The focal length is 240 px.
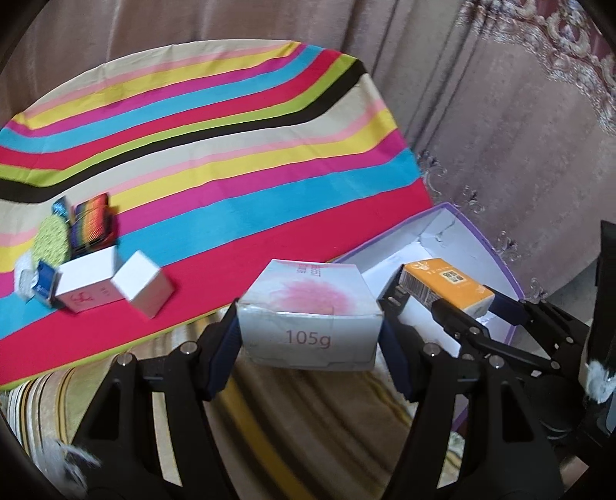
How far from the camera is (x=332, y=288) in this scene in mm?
118

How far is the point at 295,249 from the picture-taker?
0.864 ft

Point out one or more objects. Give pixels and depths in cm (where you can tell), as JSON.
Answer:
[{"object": "purple-rimmed box", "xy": [467, 247], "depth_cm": 38.0}, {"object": "striped cloth", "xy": [231, 162], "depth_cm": 33.6}, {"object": "rainbow-coloured box", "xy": [92, 223]}, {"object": "orange tissue pack", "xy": [447, 287], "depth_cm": 16.0}, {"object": "pink blotch", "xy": [308, 308], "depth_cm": 10.0}]

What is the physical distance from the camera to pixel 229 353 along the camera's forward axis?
0.086 metres

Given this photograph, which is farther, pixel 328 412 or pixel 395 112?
pixel 395 112

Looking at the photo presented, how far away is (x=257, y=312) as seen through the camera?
0.095m

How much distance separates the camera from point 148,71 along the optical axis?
0.356 meters

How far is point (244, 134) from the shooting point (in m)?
0.393

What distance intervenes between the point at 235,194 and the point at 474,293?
0.940 ft

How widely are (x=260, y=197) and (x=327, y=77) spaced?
1.162ft

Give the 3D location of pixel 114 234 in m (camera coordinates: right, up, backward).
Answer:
(-0.232, 0.009, -0.211)

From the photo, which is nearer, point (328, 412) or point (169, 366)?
point (169, 366)

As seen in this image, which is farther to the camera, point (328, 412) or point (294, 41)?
point (294, 41)

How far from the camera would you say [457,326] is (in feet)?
0.396

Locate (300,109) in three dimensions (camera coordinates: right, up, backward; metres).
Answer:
(-0.023, 0.297, -0.471)

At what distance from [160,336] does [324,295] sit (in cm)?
14.7

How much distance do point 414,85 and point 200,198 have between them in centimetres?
91.1

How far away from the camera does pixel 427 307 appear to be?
16.7cm
